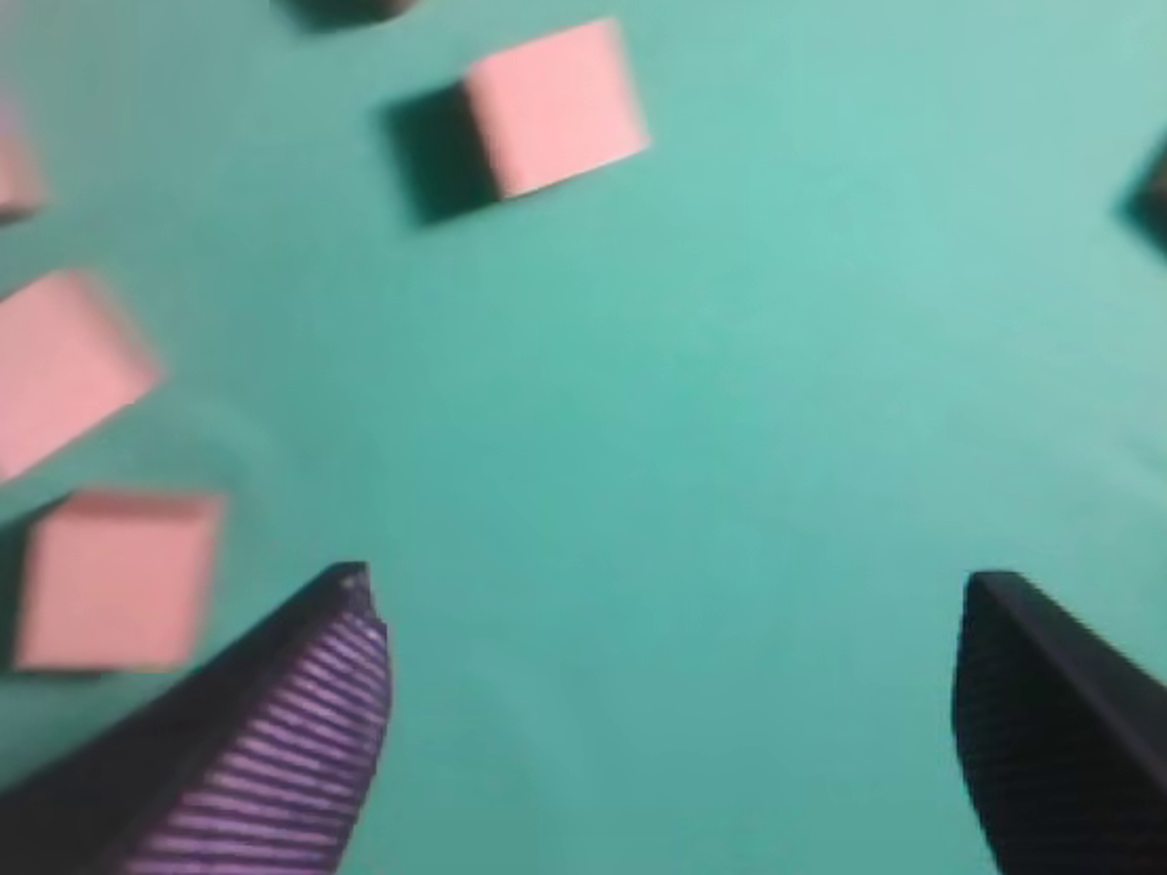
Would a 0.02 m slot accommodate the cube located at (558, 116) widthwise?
no

